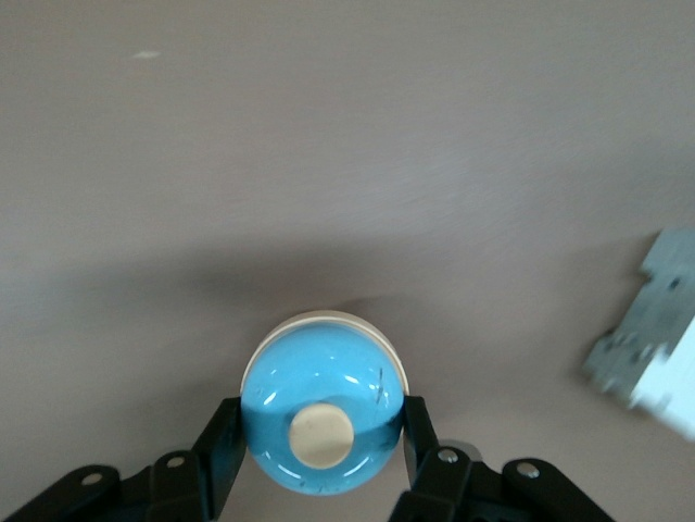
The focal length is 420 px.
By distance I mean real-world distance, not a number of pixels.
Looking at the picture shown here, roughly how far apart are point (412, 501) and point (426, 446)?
0.034 m

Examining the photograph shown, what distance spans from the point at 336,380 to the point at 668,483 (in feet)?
0.597

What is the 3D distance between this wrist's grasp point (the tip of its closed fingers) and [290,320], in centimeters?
3.9

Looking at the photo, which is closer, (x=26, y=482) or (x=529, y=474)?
(x=529, y=474)

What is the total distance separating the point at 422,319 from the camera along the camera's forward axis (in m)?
0.193

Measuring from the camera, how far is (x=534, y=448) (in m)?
0.197

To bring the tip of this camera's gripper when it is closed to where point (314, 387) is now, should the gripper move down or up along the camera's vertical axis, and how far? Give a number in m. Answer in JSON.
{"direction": "up", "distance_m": 0.020}

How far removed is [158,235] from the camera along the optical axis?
0.621 ft

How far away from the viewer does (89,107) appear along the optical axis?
185 mm

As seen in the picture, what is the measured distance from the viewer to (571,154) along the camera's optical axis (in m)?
0.188

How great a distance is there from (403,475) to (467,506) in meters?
0.106

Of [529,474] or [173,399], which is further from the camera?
[173,399]

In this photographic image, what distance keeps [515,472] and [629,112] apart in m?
0.169

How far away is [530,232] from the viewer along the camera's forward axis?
7.50 inches

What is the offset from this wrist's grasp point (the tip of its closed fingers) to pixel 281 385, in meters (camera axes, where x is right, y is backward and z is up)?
(-0.011, 0.029, 0.020)

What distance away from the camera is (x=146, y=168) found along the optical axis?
0.187 metres

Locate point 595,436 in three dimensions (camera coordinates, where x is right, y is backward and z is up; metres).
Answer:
(0.116, -0.197, -0.082)

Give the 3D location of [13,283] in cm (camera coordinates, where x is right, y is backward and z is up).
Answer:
(-15.3, -19.0, -0.9)

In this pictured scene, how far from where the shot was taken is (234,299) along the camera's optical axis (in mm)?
191

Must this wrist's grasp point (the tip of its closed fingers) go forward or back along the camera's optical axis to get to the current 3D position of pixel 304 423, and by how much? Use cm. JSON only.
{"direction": "back", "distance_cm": 3.7}

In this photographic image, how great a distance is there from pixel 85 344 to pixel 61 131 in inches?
3.81

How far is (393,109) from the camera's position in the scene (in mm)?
187

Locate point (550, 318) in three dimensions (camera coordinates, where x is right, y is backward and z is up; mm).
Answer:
(92, -193, -26)

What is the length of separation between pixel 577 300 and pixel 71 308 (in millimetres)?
232
